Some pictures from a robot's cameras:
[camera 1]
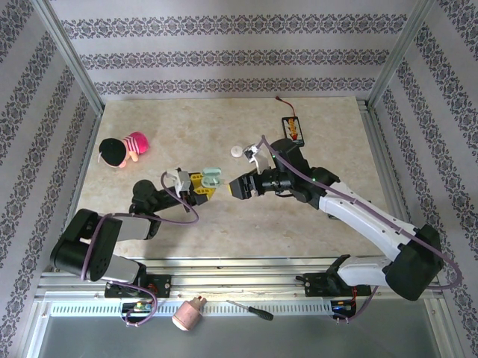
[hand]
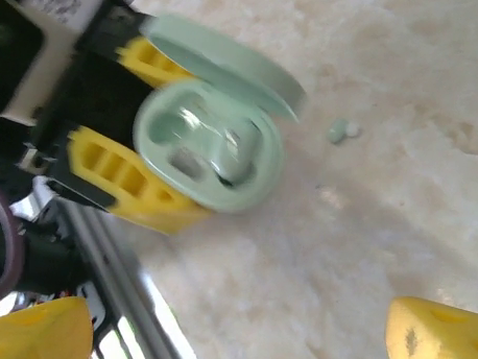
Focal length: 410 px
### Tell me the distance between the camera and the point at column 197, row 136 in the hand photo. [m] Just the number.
0.149

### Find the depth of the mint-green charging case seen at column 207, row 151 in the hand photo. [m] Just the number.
0.146

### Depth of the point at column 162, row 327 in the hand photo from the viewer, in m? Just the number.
0.382

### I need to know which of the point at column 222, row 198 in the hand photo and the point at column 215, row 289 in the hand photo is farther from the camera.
point at column 215, row 289 in the hand photo

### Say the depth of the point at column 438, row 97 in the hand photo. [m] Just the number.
0.313

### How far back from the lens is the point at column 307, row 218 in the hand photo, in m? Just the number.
0.340

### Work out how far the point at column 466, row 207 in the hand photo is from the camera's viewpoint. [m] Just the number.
0.279

